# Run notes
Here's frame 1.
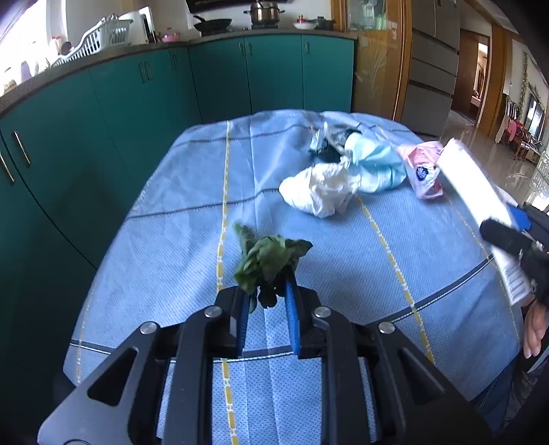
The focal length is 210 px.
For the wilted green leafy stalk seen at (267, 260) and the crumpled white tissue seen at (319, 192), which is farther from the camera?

The crumpled white tissue.

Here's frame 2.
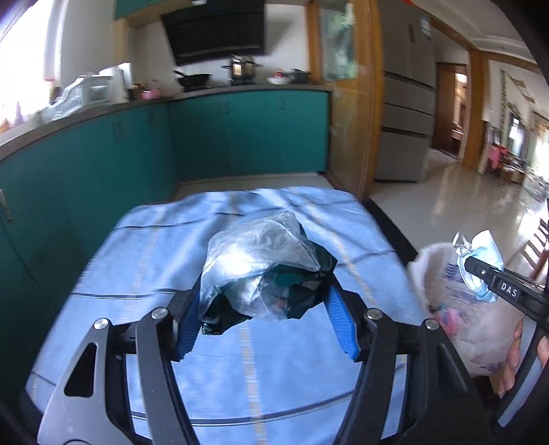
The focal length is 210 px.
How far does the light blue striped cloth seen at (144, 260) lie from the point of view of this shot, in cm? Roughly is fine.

Maybe 30 centimeters.

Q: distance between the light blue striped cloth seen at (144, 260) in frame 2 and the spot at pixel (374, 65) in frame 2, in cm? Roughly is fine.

Around 131 centimeters.

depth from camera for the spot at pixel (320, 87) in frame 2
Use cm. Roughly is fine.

Somewhere near 139 centimeters.

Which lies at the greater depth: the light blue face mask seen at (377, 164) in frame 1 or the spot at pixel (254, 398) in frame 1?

The light blue face mask seen at (377, 164) in frame 1, I'd say.

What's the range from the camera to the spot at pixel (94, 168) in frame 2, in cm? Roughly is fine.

I'd say 64 centimeters.

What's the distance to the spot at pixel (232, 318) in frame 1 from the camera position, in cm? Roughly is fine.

About 8 centimeters from the camera.

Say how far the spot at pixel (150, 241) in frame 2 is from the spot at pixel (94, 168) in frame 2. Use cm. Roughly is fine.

Straight line: 64 centimeters.

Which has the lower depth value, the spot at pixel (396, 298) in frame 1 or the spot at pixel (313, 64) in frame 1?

Pretty sure it's the spot at pixel (396, 298) in frame 1.

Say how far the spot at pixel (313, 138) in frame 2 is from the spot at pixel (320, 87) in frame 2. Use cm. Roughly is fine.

Roughly 44 centimeters.

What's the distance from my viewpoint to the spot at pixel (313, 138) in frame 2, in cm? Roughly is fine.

About 163 centimeters from the camera.

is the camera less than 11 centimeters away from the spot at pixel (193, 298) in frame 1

No

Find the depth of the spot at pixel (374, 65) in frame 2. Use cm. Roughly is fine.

It's 81 centimeters away.

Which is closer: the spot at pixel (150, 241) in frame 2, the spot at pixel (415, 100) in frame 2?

I'd say the spot at pixel (150, 241) in frame 2.

